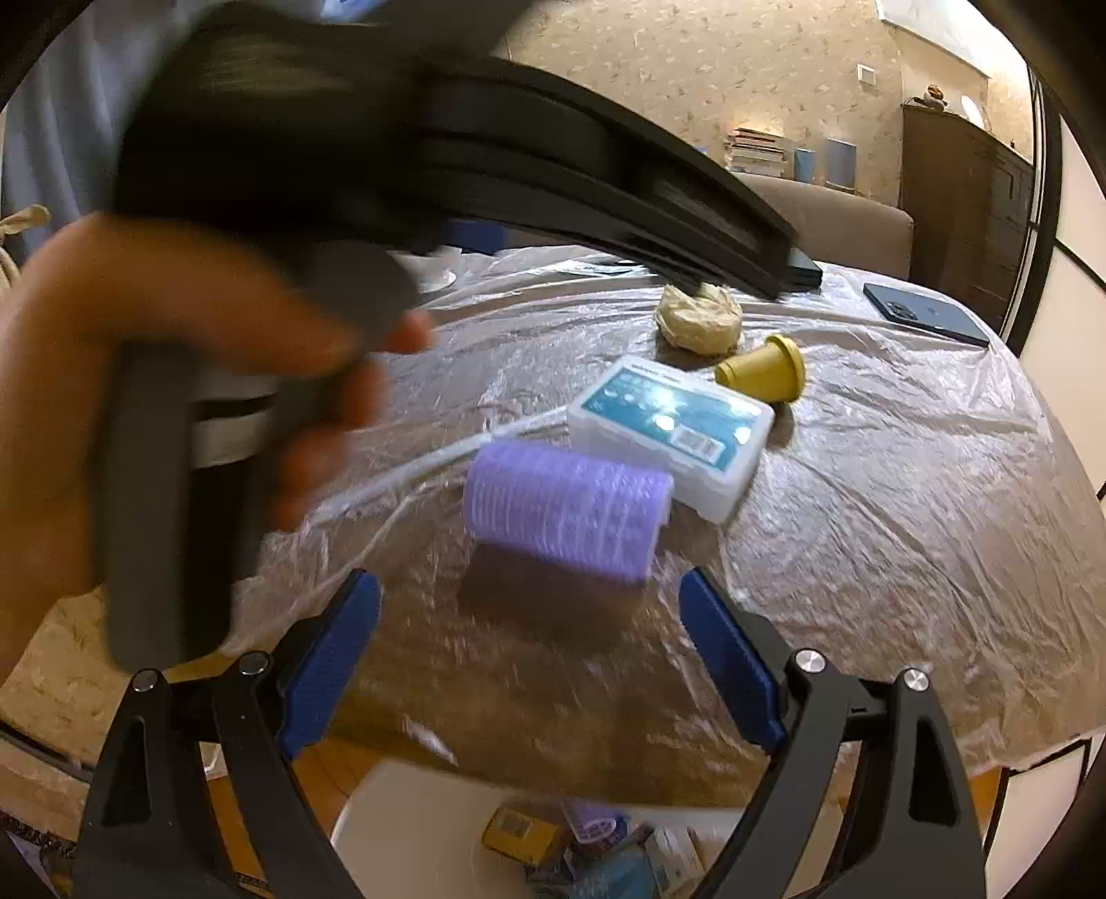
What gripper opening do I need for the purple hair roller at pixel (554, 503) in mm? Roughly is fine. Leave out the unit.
39
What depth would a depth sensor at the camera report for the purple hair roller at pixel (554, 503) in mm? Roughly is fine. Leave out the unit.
144
